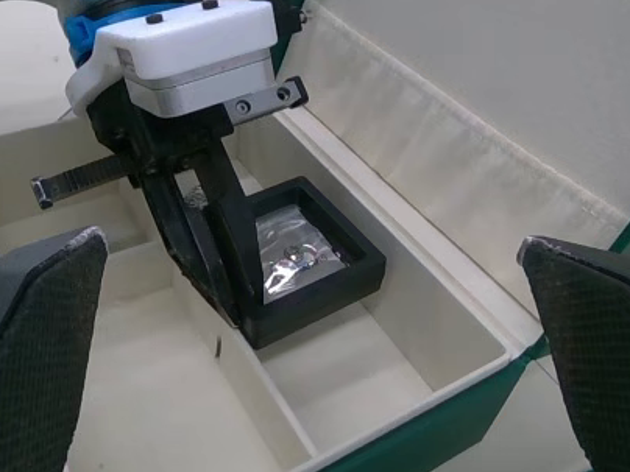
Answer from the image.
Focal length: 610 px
Which of these two is further from the camera: the spot at pixel (398, 279), the spot at pixel (144, 97)? -> The spot at pixel (398, 279)
Which lies at the greater depth: the spot at pixel (437, 117) or the spot at pixel (114, 221)? -> The spot at pixel (114, 221)
distance camera the spot at pixel (560, 151)
Answer in cm. -> Around 23.6 centimetres
For this image, determine the depth of the spot at pixel (215, 292). Answer in cm. -> Around 24.7 centimetres
